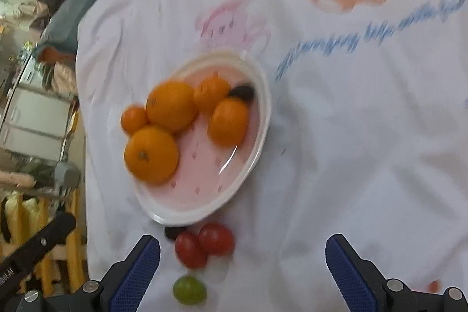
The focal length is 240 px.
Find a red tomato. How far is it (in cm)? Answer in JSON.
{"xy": [216, 238], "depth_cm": 19.8}
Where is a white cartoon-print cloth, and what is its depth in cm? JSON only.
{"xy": [404, 44], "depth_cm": 14.8}
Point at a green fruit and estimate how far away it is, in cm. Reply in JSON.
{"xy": [189, 290], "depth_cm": 20.0}
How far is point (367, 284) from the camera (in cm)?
7.1
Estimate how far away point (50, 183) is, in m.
1.695
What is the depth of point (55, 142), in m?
1.877
